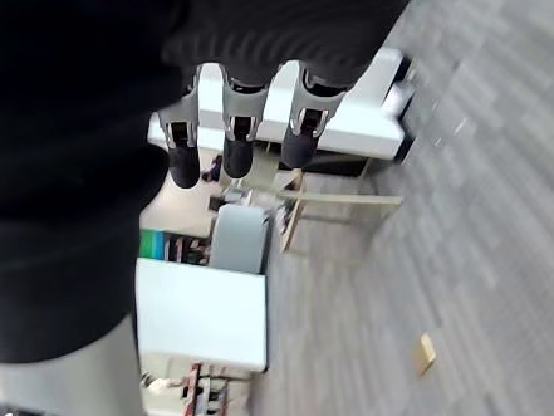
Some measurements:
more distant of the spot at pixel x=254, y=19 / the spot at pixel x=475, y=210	The spot at pixel x=475, y=210.
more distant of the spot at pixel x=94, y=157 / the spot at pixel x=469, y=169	The spot at pixel x=469, y=169.
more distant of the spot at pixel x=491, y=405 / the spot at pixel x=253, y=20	The spot at pixel x=491, y=405.
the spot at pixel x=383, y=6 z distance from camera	0.07 meters.
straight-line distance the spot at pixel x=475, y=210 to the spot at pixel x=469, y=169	0.14 meters.
